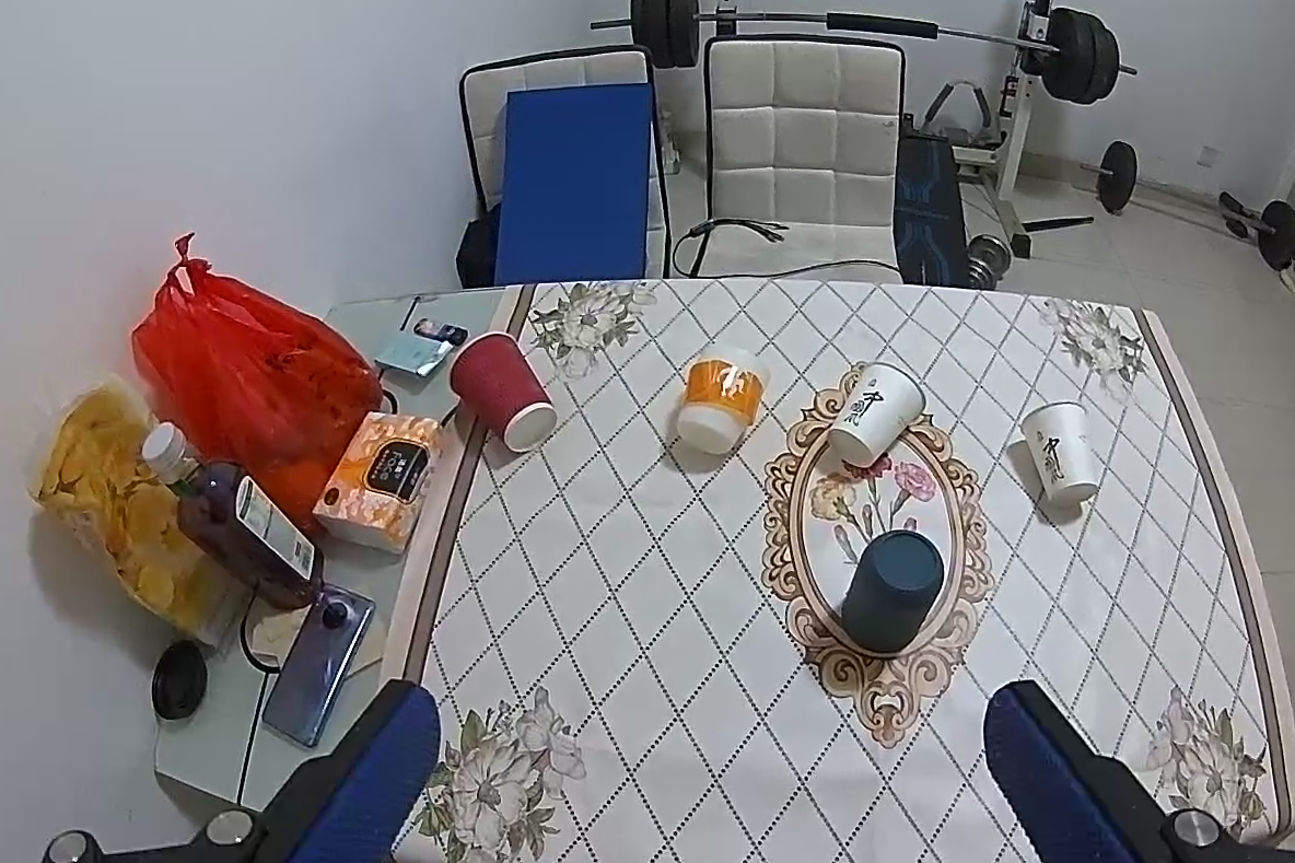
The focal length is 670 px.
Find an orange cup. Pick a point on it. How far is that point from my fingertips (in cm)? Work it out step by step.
Where the fingertips would meet: at (707, 663), depth ≈ 13.1 cm
Orange cup: at (721, 403), depth ≈ 60.5 cm
Forward = object depth - fingertip depth = 60.5 - 13.1 = 47.4 cm
Right of the fingertips ≈ 1.2 cm
Down from the fingertips ≈ -11.2 cm
Distance = √(forward² + right² + down²) = √(47.4² + 1.2² + (-11.2)²) = 48.7 cm
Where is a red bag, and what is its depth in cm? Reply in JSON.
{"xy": [251, 381], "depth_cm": 53.7}
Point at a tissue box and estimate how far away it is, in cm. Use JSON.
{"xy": [382, 468], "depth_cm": 59.6}
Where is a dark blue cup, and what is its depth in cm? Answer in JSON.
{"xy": [893, 594], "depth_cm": 45.9}
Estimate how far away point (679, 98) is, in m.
2.042
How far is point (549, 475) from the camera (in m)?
0.645
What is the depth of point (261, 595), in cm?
55.0
